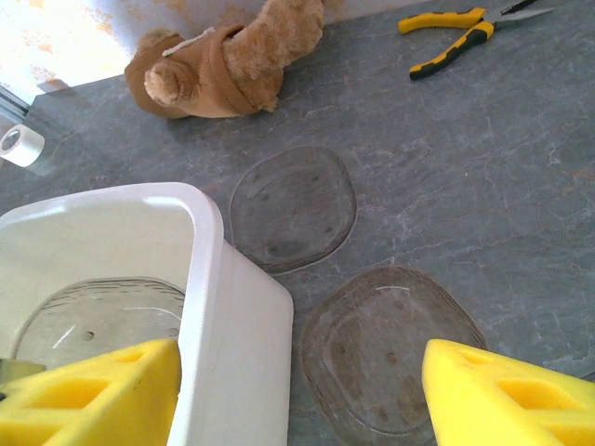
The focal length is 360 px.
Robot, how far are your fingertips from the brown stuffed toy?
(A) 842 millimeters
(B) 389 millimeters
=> B
